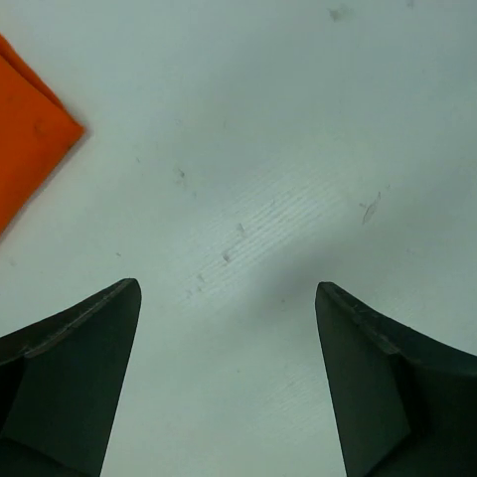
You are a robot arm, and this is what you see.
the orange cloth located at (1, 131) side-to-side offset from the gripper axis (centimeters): left 21.5
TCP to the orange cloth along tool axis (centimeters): 22.0
